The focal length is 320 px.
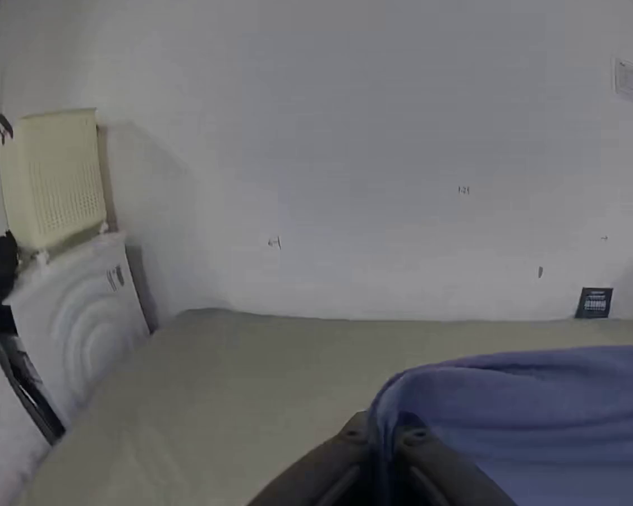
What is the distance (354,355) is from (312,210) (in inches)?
19.40

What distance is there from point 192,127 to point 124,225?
52.8 centimetres

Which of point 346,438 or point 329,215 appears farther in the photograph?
point 329,215

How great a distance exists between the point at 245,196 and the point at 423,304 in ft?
2.442

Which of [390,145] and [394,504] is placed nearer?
[394,504]

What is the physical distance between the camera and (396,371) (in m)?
0.820

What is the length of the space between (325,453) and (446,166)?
1007 mm

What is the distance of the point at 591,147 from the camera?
79.1cm

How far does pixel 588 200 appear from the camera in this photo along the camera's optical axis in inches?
33.45

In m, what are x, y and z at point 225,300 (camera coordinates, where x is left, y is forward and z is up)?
(0.371, 1.254, -0.185)

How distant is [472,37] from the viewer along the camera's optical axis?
0.784 meters

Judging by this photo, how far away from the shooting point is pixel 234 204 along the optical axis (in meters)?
1.120

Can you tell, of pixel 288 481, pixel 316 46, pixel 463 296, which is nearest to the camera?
pixel 288 481

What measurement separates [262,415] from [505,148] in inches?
41.74

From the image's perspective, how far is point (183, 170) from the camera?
1118mm

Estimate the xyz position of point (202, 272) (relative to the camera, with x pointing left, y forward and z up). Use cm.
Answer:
(45.8, 123.6, -6.9)

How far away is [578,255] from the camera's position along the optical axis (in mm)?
917

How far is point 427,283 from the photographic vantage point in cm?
107.1

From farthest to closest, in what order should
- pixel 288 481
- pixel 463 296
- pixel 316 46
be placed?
pixel 463 296 > pixel 316 46 > pixel 288 481

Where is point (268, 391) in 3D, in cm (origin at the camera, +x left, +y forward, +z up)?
(13.7, 78.3, -35.7)

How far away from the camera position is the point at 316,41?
0.890 metres

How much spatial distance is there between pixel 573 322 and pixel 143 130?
1.836 metres

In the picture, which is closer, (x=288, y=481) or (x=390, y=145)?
(x=288, y=481)
